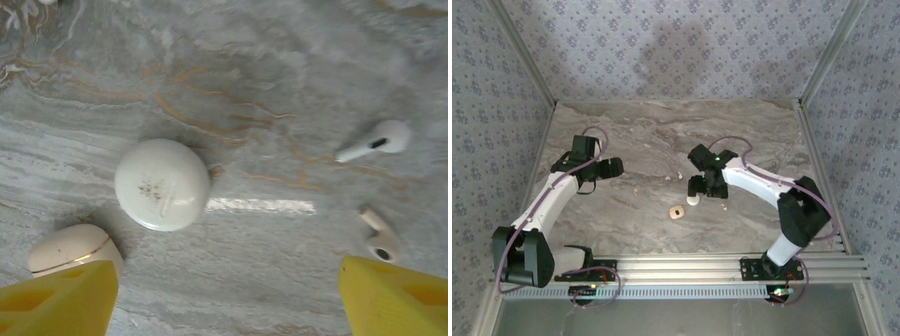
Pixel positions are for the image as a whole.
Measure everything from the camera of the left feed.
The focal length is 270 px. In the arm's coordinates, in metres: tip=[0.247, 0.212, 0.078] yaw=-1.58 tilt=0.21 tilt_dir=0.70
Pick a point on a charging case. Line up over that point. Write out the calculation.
Charging case: at (162, 184)
Going straight down, the gripper lands at: (243, 199)
Offset right in the image ≈ -0.038 m
Offset up in the image ≈ 0.016 m
Image right, in the arm's axes = (cos(yaw), sin(yaw)) = (cos(-1.58), sin(-1.58)) = (-0.009, -1.000)
Image up, in the arm's axes = (-sin(yaw), cos(yaw)) = (1.000, -0.009)
Move = offset right * image right + offset up * image up = -0.038 * (-0.009, -1.000) + 0.016 * (1.000, -0.009) = (0.016, 0.038) m
Target = tip + move = (0.247, 0.212) + (0.016, 0.038) = (0.263, 0.250) m
Distance to move = sqrt(0.016^2 + 0.038^2) = 0.041 m
Lined up before the move (within 0.02 m)? 0.041 >= 0.02, so no
